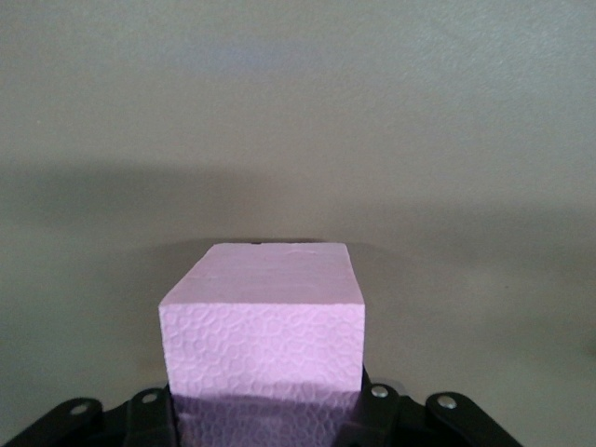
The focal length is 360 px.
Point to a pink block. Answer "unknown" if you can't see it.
(263, 326)
